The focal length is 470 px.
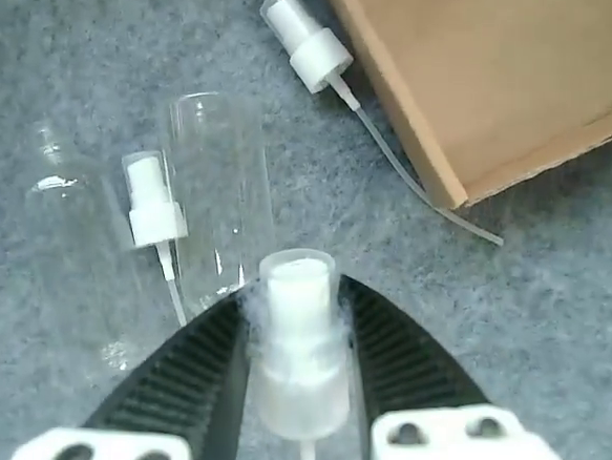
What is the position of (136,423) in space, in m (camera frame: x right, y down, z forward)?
(-0.030, 0.034, 0.083)

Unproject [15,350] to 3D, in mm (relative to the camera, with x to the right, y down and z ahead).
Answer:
(-143, 59, 232)

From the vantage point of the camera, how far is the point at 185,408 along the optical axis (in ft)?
0.288

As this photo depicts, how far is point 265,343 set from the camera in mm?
120

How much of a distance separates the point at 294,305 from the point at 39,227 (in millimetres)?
170

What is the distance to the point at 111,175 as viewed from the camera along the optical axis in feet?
0.733

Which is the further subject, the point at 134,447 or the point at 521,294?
the point at 521,294

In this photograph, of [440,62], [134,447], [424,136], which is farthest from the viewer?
[440,62]

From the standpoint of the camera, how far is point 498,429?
0.258 ft

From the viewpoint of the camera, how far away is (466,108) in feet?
0.692

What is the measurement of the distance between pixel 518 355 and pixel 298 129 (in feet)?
0.468

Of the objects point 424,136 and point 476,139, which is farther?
point 476,139

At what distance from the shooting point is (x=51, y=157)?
22.5 cm

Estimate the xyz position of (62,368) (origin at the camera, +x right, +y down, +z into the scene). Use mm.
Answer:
(-119, 68, 231)

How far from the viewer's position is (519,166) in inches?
7.52

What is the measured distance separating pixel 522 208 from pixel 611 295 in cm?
5.5

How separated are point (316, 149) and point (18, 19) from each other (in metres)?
0.154

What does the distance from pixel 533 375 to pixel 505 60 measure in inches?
5.54

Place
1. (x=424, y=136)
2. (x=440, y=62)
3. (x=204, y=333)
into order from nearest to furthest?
(x=204, y=333), (x=424, y=136), (x=440, y=62)

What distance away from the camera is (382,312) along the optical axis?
117mm

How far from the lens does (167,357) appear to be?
0.333ft

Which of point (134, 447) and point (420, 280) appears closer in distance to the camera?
point (134, 447)

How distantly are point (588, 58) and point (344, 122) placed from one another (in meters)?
0.108
